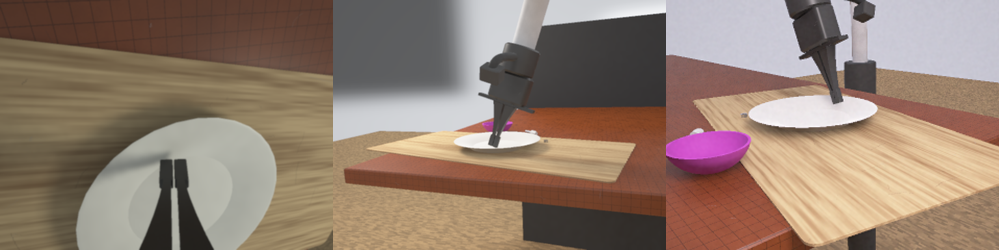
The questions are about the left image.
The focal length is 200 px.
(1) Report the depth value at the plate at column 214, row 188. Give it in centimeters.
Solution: approximately 19.6 centimeters
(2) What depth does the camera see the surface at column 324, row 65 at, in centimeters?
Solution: approximately 18.8 centimeters
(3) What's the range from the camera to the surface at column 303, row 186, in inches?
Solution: approximately 9.9 inches
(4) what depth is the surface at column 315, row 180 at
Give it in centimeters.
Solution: approximately 25.4 centimeters
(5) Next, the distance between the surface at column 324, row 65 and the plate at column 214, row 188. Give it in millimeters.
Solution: approximately 152 millimeters
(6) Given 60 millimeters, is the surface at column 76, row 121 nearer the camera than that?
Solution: no
